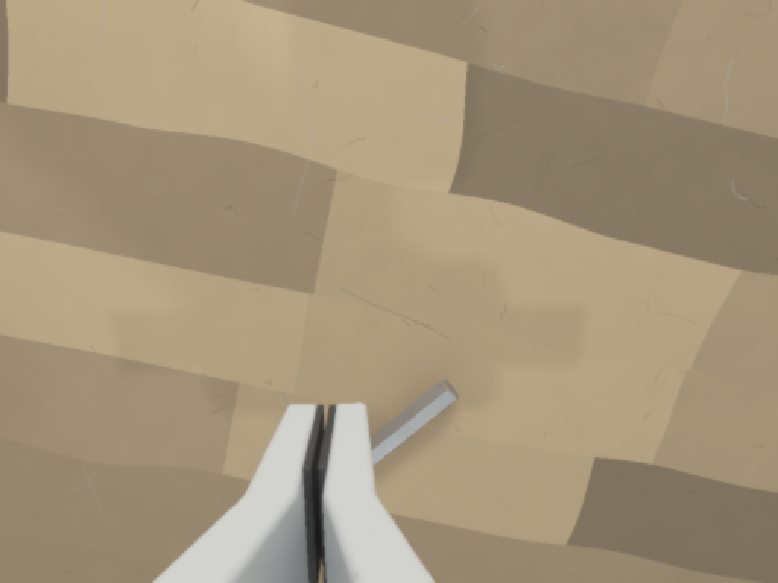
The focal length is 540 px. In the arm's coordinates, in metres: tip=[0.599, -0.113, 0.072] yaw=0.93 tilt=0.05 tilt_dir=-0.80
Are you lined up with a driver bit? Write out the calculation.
Driver bit: pixel (412, 419)
Where the gripper would land: (348, 330)
Error right in the image ≈ 0.020 m
Error up in the image ≈ -0.029 m
Image right, in the arm's axes = (cos(yaw), sin(yaw)) = (cos(0.93), sin(0.93)) = (0.598, 0.802)
Image up, in the arm's axes = (-sin(yaw), cos(yaw)) = (-0.802, 0.598)
Move = error right × image right + error up × image up = 0.020 × (0.598, 0.802) + (-0.029) × (-0.802, 0.598) = (0.035, -0.001) m
Target = tip + move = (0.599, -0.113) + (0.035, -0.001) = (0.634, -0.114) m
Distance to move = √(0.035² + (-0.001)²) = 0.035 m
Lined up (within 0.02 m)? 0.035 ≥ 0.02, so no
